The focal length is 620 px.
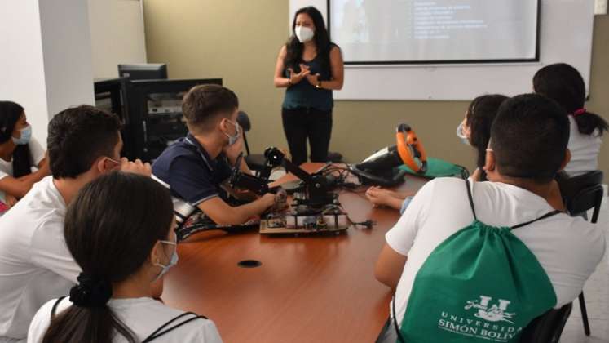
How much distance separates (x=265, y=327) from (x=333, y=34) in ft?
14.5

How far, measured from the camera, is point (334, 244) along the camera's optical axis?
6.64 ft

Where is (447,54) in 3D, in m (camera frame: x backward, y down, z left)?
(-5.21, -0.98, -1.20)

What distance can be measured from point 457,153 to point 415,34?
107 centimetres

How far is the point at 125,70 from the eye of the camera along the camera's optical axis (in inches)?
164

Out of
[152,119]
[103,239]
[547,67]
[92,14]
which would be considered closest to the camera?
[103,239]

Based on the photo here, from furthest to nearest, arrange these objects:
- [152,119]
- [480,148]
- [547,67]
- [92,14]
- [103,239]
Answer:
[92,14], [152,119], [547,67], [480,148], [103,239]

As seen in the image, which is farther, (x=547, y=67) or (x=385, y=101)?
(x=385, y=101)

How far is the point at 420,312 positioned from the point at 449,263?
13cm

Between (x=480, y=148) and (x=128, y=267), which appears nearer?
(x=128, y=267)

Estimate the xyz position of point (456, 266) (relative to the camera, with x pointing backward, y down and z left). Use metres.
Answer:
(-1.32, 0.20, -0.32)

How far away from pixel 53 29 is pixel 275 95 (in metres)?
2.83

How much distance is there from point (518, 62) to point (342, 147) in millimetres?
1683

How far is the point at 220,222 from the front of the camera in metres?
2.19

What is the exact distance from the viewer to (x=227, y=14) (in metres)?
5.92

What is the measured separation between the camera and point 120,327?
101 cm

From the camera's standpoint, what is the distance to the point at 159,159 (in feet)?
7.67

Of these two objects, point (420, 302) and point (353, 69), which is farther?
point (353, 69)

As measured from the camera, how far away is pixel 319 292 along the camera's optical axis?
5.36ft

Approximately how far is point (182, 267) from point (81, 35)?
2.16 metres

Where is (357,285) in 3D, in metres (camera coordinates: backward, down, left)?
(-1.69, 0.31, -0.14)

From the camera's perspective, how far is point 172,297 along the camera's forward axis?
163cm

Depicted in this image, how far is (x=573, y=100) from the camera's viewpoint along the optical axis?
2727 mm
